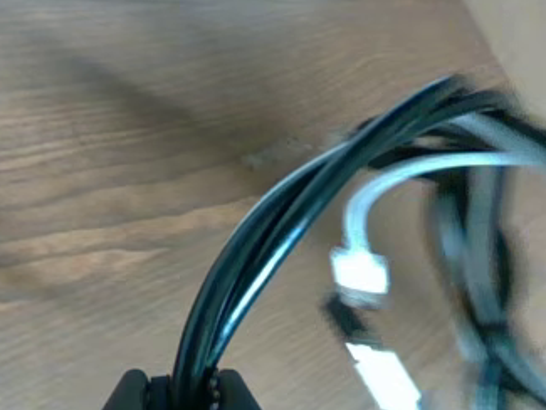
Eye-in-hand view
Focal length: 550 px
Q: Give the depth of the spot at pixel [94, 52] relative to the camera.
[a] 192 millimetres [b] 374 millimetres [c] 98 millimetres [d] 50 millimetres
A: [b] 374 millimetres
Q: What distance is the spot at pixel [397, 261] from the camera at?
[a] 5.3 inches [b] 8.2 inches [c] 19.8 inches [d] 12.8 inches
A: [c] 19.8 inches
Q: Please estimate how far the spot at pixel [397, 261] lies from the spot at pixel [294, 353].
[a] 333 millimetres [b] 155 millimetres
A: [b] 155 millimetres
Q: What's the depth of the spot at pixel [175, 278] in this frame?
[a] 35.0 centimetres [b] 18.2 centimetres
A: [a] 35.0 centimetres
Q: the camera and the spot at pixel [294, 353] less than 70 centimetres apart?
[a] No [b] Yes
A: [b] Yes
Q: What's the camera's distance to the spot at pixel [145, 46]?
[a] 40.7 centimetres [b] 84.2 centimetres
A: [a] 40.7 centimetres
